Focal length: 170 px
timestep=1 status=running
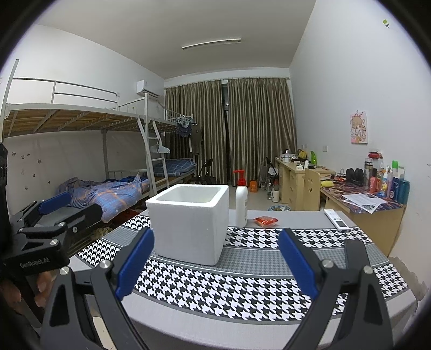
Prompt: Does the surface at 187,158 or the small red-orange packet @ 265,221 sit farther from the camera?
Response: The surface at 187,158.

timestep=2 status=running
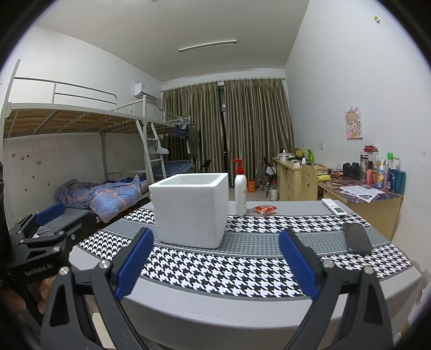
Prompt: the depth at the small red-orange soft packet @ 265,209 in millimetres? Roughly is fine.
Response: 559 mm.

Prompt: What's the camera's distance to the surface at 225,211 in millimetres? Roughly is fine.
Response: 477 mm.

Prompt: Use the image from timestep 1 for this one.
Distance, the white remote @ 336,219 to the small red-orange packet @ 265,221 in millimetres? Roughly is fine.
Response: 286 mm.

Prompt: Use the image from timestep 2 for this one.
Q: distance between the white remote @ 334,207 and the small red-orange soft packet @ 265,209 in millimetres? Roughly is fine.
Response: 284 mm.

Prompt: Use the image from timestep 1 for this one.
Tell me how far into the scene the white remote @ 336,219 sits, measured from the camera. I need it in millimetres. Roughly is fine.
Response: 491 mm.

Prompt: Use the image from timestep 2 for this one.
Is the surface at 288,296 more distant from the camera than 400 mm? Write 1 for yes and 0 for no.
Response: 0

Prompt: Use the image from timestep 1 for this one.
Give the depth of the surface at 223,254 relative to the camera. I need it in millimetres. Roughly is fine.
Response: 412 mm.

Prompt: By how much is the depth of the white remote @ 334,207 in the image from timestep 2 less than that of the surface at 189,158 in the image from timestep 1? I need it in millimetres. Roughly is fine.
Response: 3687 mm.

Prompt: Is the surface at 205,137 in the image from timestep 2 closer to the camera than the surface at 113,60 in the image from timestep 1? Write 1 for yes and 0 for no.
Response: 0

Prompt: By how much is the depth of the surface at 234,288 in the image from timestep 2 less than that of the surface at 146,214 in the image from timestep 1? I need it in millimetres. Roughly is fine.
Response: 429 mm.

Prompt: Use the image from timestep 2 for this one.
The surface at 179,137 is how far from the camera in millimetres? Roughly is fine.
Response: 3159 mm.

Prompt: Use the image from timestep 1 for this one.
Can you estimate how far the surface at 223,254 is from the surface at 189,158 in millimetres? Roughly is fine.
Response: 3939 mm.

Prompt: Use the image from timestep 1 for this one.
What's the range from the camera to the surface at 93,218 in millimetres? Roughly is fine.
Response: 120 mm.

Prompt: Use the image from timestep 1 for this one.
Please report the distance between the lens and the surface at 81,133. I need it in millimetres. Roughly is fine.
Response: 1794 mm.

